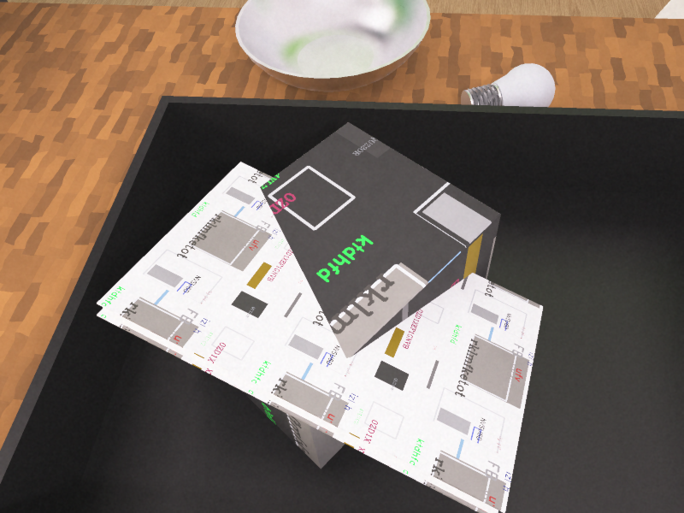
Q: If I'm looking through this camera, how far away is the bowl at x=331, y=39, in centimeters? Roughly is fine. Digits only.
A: 60
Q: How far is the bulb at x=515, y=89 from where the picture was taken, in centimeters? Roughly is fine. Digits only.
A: 50
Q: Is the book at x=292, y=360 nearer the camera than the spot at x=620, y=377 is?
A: yes
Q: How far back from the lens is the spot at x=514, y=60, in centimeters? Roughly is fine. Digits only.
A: 57
